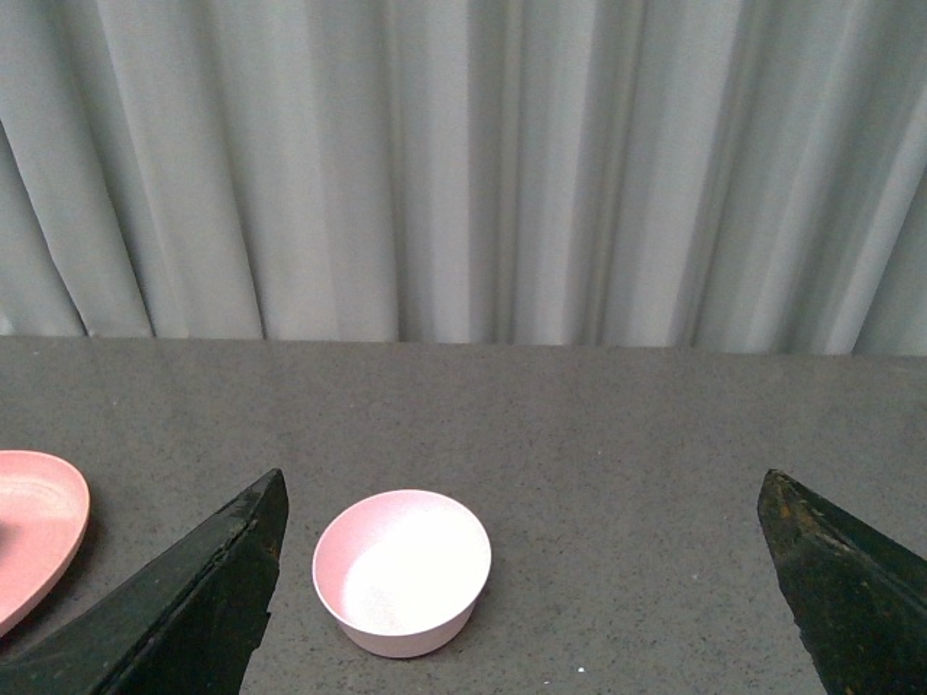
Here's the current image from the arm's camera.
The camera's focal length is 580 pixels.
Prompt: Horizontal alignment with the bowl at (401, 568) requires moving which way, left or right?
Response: left

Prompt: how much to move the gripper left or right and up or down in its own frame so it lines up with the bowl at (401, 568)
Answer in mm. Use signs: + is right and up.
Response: (-56, -291)

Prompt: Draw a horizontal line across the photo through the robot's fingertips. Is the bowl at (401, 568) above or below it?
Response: below

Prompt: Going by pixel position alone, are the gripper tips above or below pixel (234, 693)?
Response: above

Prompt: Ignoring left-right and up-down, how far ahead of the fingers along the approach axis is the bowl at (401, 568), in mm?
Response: 222

